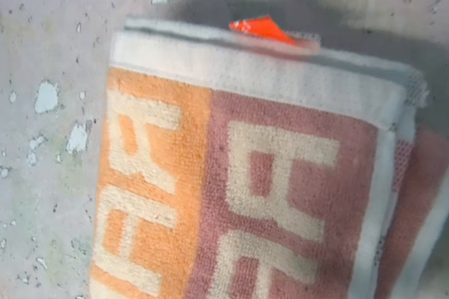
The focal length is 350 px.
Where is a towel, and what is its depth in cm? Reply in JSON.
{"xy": [275, 195], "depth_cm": 12.7}
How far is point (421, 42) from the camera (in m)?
0.134
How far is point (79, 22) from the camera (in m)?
0.205
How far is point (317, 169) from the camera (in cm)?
12.0
